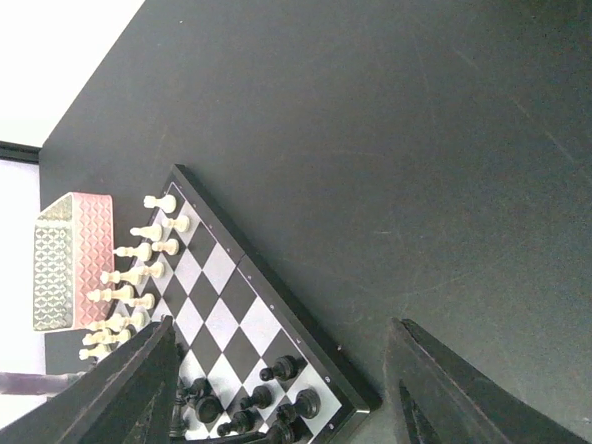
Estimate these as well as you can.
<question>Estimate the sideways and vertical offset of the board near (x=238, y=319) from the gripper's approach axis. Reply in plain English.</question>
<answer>Move 3.0 cm left and 14.4 cm down.</answer>
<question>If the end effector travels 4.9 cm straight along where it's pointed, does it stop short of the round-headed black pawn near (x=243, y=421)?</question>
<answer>Yes</answer>
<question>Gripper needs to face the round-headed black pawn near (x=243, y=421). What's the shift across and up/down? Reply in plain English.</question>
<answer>Roughly 2.4 cm left and 19.8 cm down.</answer>
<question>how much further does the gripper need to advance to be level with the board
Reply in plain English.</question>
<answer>16.6 cm forward.</answer>
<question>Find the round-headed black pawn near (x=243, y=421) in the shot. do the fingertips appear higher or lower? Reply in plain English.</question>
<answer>In the shot, the fingertips appear higher than the round-headed black pawn near (x=243, y=421).</answer>
